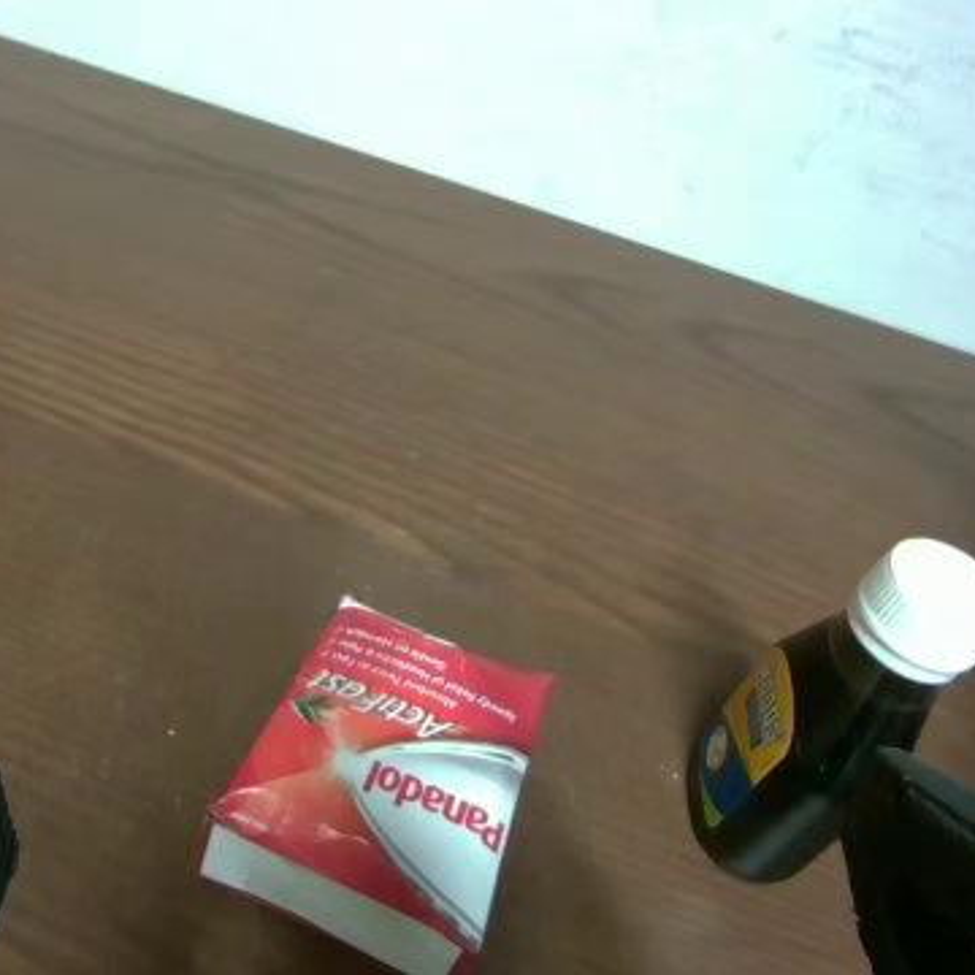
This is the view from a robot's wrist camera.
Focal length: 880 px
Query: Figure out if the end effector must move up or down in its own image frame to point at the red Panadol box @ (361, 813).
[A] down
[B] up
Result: [A] down
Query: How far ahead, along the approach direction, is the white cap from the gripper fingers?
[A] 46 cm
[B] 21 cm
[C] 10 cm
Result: [C] 10 cm
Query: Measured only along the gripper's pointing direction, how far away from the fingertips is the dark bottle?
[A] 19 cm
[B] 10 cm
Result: [B] 10 cm
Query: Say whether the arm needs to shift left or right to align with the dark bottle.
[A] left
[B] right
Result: [B] right
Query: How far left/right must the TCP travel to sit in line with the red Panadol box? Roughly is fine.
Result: 1 cm left
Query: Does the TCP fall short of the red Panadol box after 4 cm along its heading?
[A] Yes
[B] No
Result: [A] Yes
